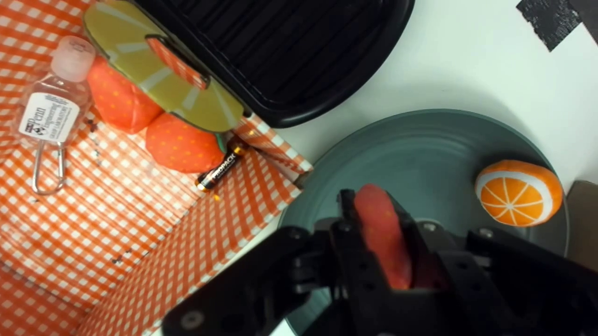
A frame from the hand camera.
Query: How far away does the spot at (462, 262) sit from the point where this was shot?
A) 7.2 inches
B) 3.8 inches
Result: B) 3.8 inches
Query: How far away does the orange at (519, 194) sit from the point where this was shot?
A) 17.7 inches
B) 10.2 inches
C) 3.4 inches
D) 5.9 inches
Result: B) 10.2 inches
Query: How far away does the grey plate at (420, 154) sit from the point where this was shot?
A) 25.0 inches
B) 11.4 inches
C) 16.9 inches
Result: B) 11.4 inches
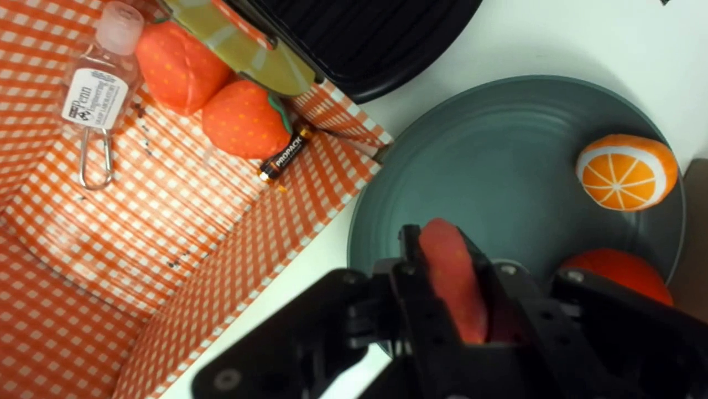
Query: How far away does the spot at (68, 232) sit from the point where this was shot?
A) 43.9 inches
B) 11.9 inches
C) 6.2 inches
D) 22.8 inches
Result: B) 11.9 inches
Query: How far away does the bottle at (100, 83) sit from the point where this was shot?
A) 4.7 inches
B) 9.3 inches
C) 2.4 inches
Result: B) 9.3 inches
Query: How far away does the spot at (19, 63) sit from the point where this was shot?
A) 1.9 inches
B) 17.3 inches
C) 3.9 inches
D) 8.2 inches
Result: D) 8.2 inches
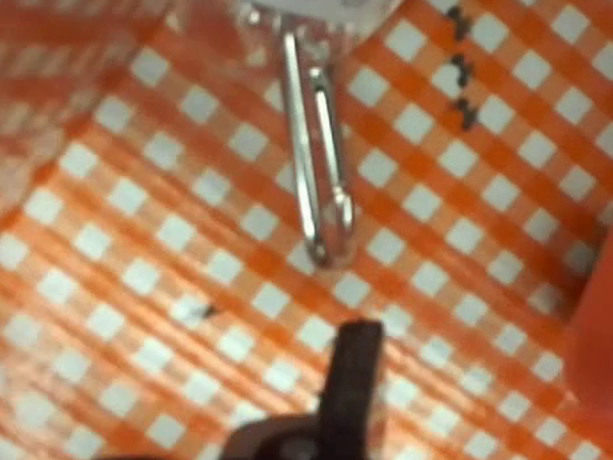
Query: How far away does the spot at (299, 432) sit from the point where this was shot?
A) 4.7 inches
B) 2.5 inches
Result: A) 4.7 inches
Query: How far away does the spot at (67, 340) sit from the point where this was shot?
A) 4.8 inches
B) 7.5 inches
Result: B) 7.5 inches
Query: How far away does the spot at (295, 204) sit from the point where this was shot?
A) 7.2 inches
B) 15.5 inches
Result: A) 7.2 inches
